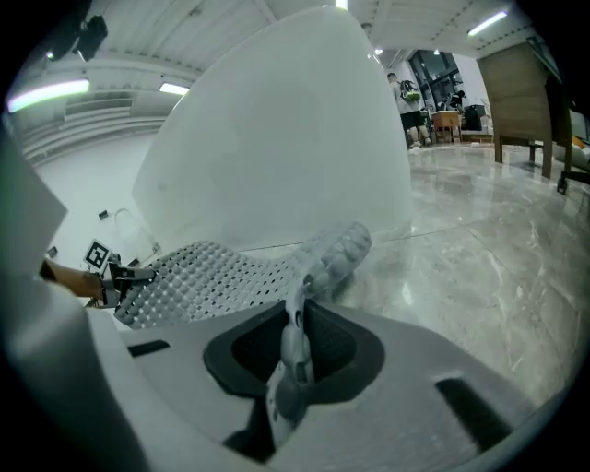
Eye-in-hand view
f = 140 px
Query: Say the depth of the surface at (243, 227).
Result: About 45.3 centimetres.
Query: I wonder if the surface at (251, 253) is further away from the camera than the surface at (385, 142). Yes or no?
Result: Yes
Query: How much greater is the camera distance to the surface at (277, 177) than to the surface at (319, 115)?
Result: Around 9.6 centimetres deeper.
Query: What's the depth to the surface at (252, 232)?
Result: It's roughly 45.6 centimetres from the lens.
Query: From the camera, how far is the surface at (394, 299)?
Result: 17.7 centimetres or so.
